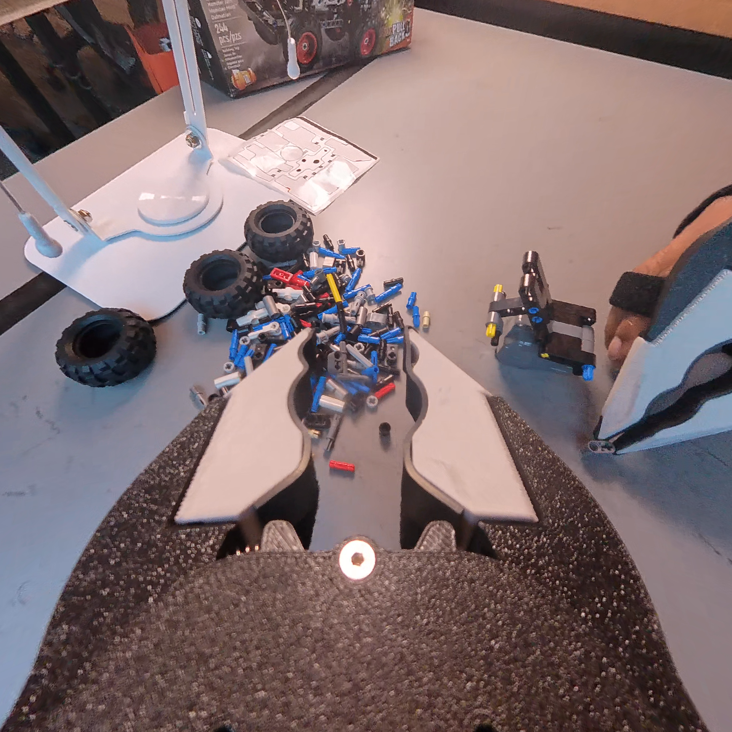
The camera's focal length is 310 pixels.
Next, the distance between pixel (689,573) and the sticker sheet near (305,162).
0.423 metres
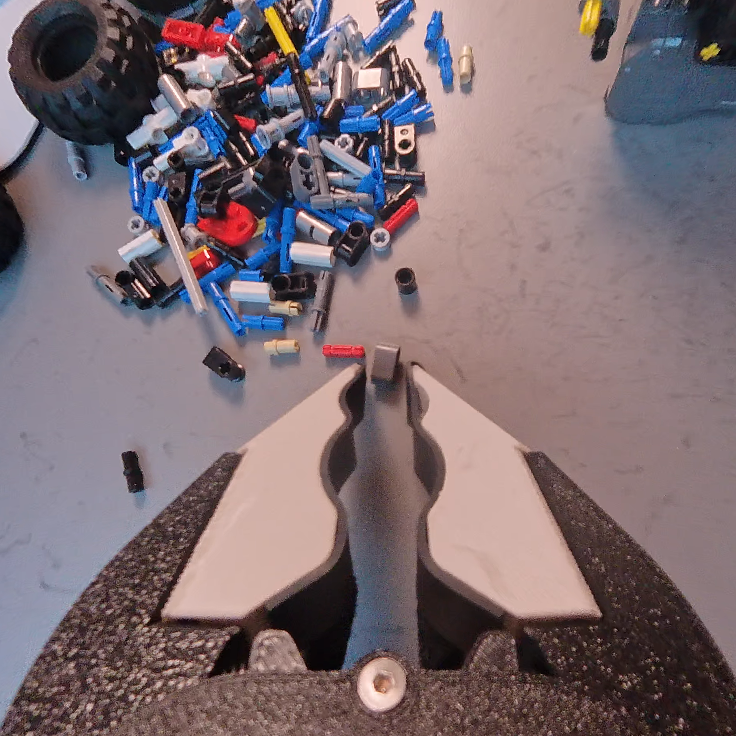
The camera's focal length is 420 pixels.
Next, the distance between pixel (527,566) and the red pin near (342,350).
0.109 metres
